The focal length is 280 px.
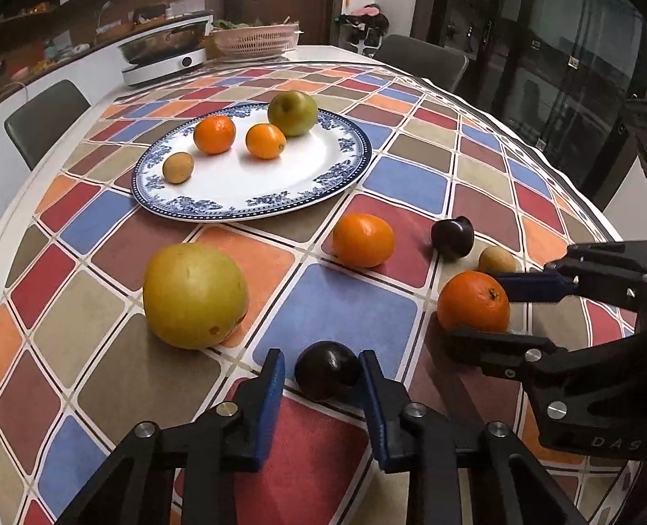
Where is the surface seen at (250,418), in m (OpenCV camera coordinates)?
(-0.022, 0.046, 0.071)

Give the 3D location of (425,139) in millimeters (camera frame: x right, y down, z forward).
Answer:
(121, -150, 297)

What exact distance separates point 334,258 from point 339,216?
0.038 m

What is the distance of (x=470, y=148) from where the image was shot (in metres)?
0.305

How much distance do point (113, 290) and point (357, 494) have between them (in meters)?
0.176

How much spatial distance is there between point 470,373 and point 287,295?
4.21 inches

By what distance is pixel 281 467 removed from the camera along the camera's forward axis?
9.2cm

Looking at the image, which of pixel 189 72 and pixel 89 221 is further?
pixel 189 72

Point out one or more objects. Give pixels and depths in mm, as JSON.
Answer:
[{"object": "small tan fruit", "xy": [496, 260], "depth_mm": 148}, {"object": "dark plum", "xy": [452, 237], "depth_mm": 159}]

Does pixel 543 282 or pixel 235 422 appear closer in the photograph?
pixel 235 422

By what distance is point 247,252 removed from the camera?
6.46 inches

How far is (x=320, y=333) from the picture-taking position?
13.5 cm

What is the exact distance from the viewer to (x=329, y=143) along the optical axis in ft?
0.820

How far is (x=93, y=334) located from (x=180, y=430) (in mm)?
109

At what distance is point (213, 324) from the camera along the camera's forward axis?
10.2 centimetres

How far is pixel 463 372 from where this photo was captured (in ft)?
0.407

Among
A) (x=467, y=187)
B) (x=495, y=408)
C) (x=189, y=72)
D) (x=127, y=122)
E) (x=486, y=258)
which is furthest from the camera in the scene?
(x=189, y=72)

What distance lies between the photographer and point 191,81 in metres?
0.475
